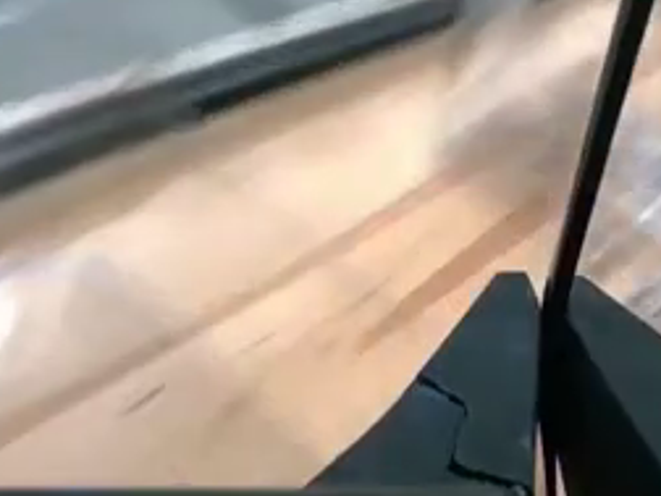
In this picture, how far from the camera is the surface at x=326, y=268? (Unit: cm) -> about 38.1 cm
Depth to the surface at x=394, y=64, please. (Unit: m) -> about 0.488 m
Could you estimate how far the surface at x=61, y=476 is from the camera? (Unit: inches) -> about 11.8 in
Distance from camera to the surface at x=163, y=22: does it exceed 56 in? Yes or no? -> yes
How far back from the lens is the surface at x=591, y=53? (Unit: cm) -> about 55.0 cm
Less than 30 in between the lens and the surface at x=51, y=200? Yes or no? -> yes
